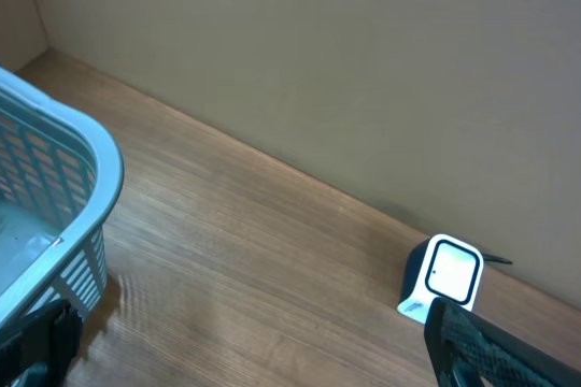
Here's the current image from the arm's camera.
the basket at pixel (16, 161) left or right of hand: left
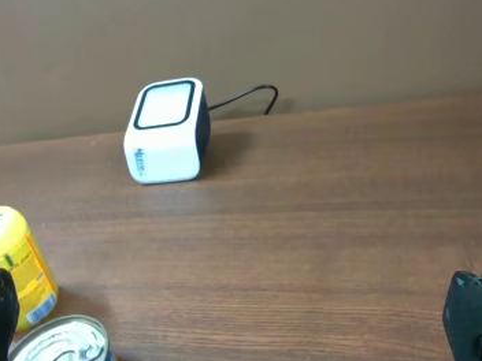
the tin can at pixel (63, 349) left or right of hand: left
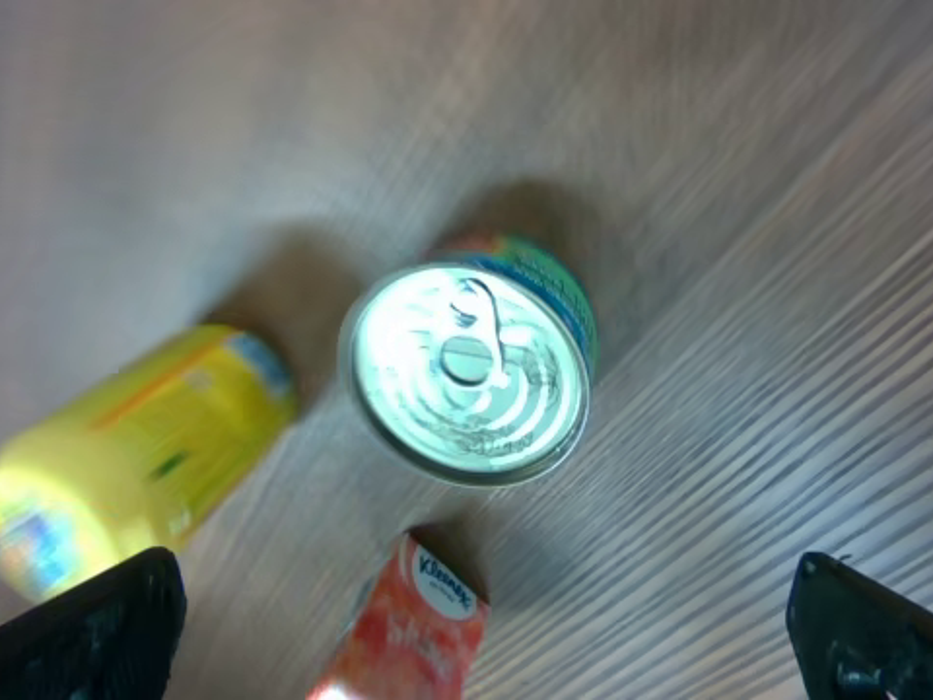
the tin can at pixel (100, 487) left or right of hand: left
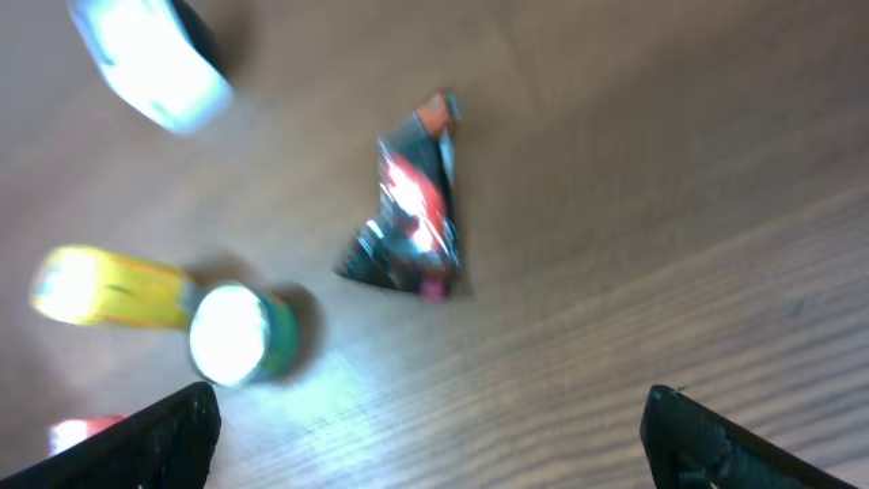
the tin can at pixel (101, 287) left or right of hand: left
